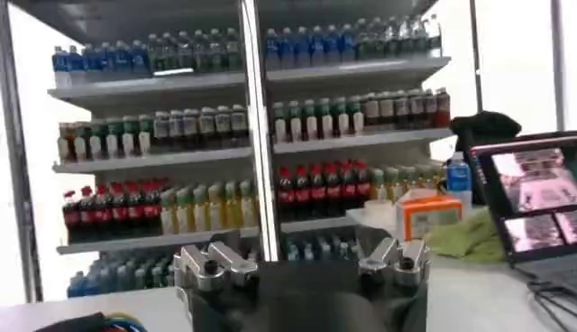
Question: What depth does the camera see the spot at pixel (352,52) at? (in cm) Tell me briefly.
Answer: The spot at pixel (352,52) lies at roughly 144 centimetres from the camera.

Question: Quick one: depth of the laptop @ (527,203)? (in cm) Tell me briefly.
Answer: The camera is separated from the laptop @ (527,203) by 56 centimetres.

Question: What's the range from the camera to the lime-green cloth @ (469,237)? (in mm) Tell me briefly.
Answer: In camera coordinates, the lime-green cloth @ (469,237) has a depth of 601 millimetres.

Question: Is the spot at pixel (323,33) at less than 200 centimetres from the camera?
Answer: Yes.

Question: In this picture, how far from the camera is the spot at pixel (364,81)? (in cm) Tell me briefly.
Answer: The distance between the lens and the spot at pixel (364,81) is 157 centimetres.

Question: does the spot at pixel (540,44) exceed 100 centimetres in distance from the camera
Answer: Yes.

